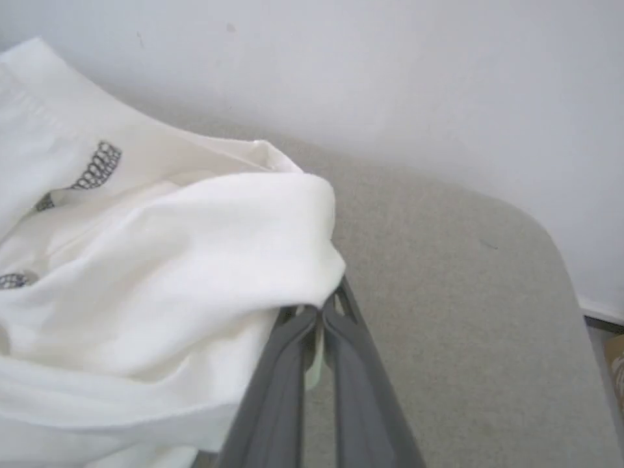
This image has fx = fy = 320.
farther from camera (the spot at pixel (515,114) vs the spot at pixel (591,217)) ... spot at pixel (591,217)
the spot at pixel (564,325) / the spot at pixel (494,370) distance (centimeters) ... 11.2
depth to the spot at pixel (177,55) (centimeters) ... 42.4
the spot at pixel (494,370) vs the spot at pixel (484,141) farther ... spot at pixel (484,141)
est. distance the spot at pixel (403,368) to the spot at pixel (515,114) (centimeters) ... 34.3
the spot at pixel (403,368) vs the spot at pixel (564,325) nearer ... spot at pixel (403,368)
